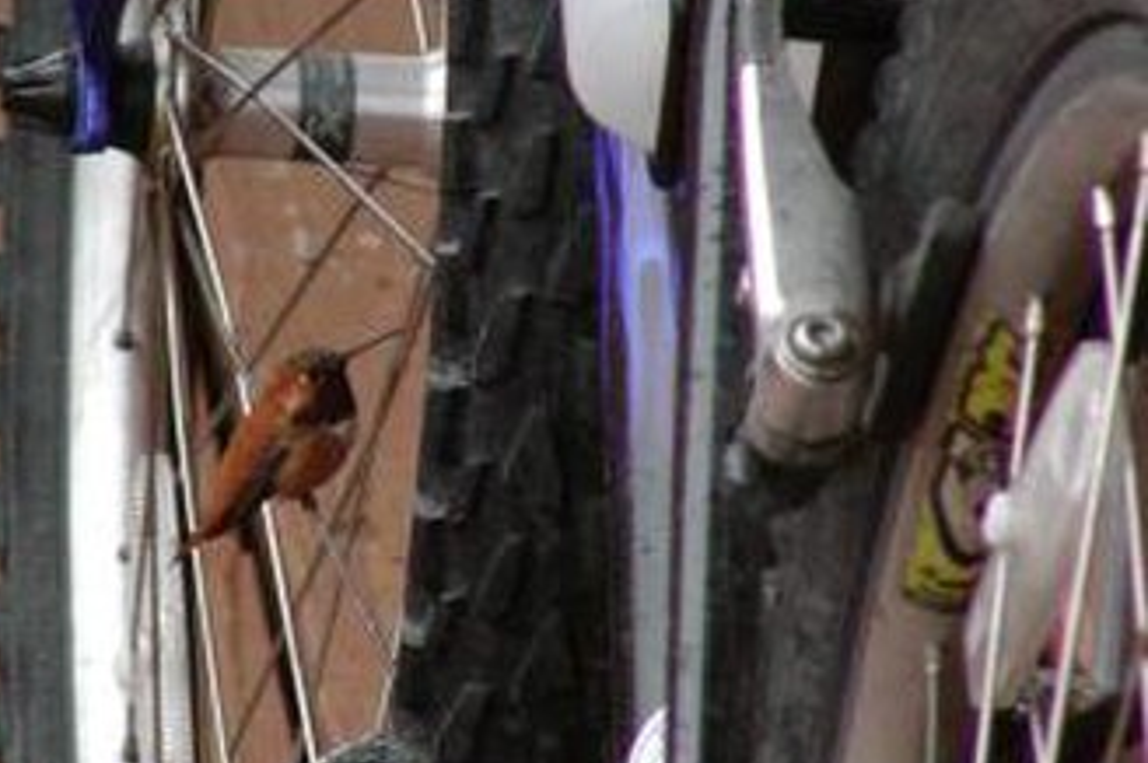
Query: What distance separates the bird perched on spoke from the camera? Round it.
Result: I'd estimate 2.4 m.
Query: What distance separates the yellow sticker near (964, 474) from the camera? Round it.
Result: I'd estimate 1.8 m.
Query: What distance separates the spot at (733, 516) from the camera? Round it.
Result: I'd estimate 1.8 m.
